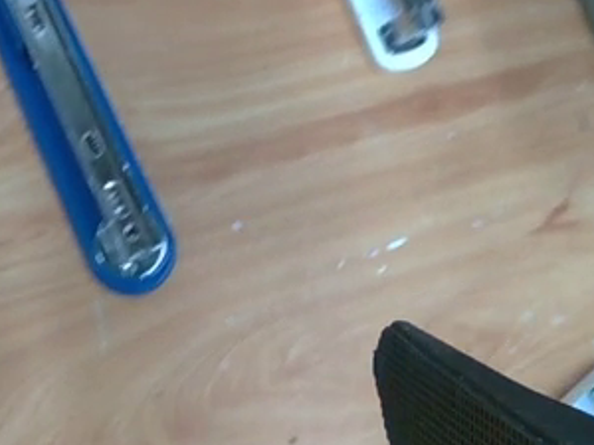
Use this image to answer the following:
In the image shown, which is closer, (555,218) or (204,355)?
(204,355)

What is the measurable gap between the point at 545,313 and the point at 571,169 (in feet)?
0.22

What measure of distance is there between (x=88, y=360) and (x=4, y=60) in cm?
12.8

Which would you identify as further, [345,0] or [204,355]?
[345,0]

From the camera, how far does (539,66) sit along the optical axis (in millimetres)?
414

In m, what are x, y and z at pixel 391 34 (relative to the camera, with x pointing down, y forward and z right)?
(-0.081, 0.382, 0.038)

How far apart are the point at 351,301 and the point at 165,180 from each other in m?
0.10

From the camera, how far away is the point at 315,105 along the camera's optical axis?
381 mm

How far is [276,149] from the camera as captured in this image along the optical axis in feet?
1.23

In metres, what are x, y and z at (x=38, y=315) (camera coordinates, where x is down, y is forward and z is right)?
(0.038, 0.336, -0.105)

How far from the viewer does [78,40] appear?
340mm

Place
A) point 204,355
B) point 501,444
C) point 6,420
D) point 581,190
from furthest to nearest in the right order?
point 581,190, point 204,355, point 6,420, point 501,444

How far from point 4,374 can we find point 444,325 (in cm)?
18.8

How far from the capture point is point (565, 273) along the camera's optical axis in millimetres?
407

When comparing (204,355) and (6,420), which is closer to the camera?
(6,420)

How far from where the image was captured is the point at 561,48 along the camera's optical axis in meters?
0.42

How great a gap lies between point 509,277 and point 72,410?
198mm

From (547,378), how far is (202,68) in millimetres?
201

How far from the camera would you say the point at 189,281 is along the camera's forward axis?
356mm

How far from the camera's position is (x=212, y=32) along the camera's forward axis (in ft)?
1.22

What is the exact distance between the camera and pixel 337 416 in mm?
369

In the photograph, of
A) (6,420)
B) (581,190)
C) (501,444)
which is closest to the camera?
(501,444)

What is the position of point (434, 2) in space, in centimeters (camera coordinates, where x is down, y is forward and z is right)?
(-9.1, 37.1, 5.5)
